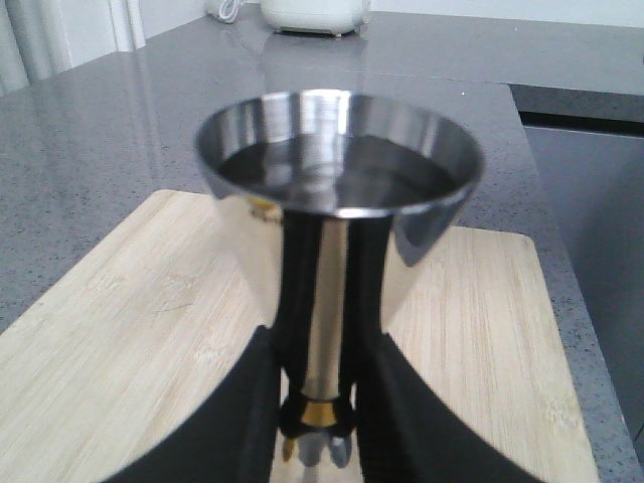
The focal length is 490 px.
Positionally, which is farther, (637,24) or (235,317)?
(637,24)

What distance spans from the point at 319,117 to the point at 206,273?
21.4 cm

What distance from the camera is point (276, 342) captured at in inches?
3.78

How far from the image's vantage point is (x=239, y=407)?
7.9cm

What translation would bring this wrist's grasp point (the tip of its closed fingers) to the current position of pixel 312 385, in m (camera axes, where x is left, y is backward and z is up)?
(0.002, 0.014, -0.001)

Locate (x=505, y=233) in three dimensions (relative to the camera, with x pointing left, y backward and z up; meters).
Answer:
(-0.127, -0.346, -0.009)

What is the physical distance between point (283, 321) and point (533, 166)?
456mm

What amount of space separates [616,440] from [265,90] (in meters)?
0.564

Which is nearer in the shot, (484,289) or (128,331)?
(128,331)

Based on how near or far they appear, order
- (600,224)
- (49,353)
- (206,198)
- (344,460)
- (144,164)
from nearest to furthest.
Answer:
(344,460), (49,353), (206,198), (144,164), (600,224)

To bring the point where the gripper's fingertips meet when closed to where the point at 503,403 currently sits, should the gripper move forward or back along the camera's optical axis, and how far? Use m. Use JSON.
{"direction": "forward", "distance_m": 0.109}

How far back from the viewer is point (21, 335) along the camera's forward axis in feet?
0.826

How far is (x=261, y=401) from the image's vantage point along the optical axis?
3.18 inches

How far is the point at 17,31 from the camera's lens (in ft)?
2.140

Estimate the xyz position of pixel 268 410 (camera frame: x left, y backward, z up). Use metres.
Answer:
(0.009, -0.081, -0.031)

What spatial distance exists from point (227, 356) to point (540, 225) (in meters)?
0.269

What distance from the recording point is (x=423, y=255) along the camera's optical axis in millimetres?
80

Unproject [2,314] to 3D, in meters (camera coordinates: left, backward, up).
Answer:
(0.185, -0.290, -0.054)

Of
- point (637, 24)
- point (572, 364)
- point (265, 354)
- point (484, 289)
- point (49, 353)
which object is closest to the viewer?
point (265, 354)

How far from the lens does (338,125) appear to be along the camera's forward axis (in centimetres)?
10.3

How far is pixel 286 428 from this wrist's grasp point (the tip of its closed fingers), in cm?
2.7

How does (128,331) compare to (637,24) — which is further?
(637,24)

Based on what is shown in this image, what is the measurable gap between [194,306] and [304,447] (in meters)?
0.172

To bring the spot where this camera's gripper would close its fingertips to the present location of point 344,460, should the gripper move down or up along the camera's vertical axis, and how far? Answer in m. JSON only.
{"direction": "down", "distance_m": 0.026}

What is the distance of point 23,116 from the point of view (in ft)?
1.852

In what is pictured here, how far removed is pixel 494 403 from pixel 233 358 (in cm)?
12.3

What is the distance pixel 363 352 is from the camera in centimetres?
9.4
